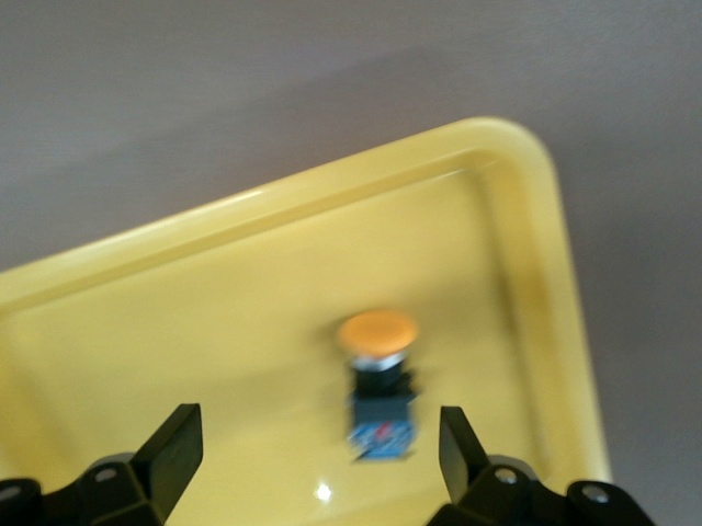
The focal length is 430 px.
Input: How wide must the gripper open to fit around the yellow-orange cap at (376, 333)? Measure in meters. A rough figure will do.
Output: 0.04 meters
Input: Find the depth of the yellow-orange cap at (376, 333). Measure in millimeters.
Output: 221 millimeters
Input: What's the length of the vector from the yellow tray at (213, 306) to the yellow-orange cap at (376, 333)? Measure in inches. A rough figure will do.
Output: 4 inches
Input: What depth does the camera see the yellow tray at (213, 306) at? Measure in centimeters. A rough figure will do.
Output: 24 centimeters
